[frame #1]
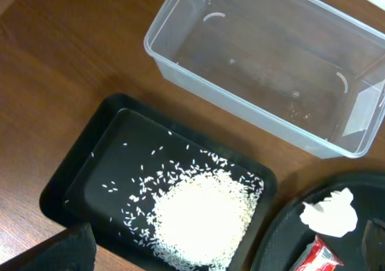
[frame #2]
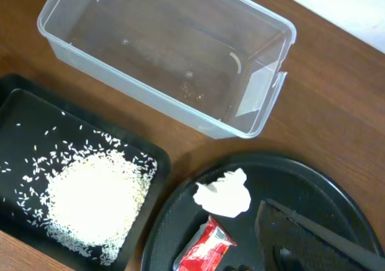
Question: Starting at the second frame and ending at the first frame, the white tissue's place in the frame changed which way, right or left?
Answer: right

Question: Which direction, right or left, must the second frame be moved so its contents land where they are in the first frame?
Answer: right

